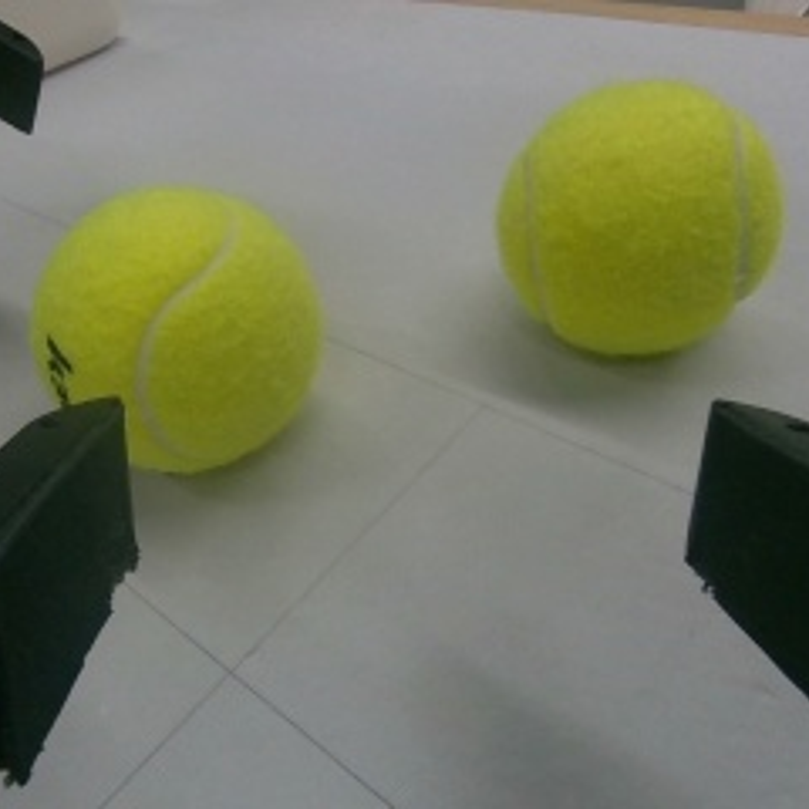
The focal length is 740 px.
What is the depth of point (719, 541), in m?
0.092
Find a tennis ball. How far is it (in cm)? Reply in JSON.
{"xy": [176, 328], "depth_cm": 14.6}
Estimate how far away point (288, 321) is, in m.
0.159
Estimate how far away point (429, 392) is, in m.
0.200
